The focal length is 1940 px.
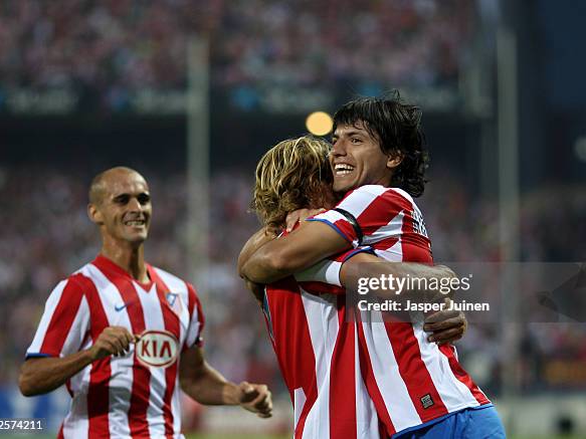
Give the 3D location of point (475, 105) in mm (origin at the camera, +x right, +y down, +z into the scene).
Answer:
(4341, -2695, 46006)

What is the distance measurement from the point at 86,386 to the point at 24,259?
30.7m

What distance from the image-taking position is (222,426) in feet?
101

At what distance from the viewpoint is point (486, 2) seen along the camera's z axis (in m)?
46.4

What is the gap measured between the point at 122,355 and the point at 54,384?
1.35 feet

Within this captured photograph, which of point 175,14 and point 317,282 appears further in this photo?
point 175,14

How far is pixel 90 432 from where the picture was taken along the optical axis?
967 cm

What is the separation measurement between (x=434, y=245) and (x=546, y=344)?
6.16m

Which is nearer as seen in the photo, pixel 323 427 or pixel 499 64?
pixel 323 427

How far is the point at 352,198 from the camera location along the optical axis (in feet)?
23.5

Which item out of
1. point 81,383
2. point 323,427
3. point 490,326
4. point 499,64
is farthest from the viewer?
point 499,64

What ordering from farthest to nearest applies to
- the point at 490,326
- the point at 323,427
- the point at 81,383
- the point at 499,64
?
the point at 499,64 > the point at 490,326 > the point at 81,383 > the point at 323,427

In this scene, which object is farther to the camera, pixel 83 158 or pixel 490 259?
pixel 83 158

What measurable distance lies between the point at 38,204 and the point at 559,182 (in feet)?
39.8

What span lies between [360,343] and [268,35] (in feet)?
130

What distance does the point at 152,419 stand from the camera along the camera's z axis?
390 inches

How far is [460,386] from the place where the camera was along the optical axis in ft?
23.4

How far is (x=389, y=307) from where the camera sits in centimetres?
704

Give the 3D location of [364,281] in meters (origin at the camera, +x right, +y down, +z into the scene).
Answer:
(0.26, 0.22, 6.95)

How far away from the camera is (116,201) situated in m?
10.6

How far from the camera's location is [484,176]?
44600 mm

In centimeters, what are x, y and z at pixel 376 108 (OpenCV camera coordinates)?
(33, -43, 757)

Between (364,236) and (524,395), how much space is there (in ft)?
89.8
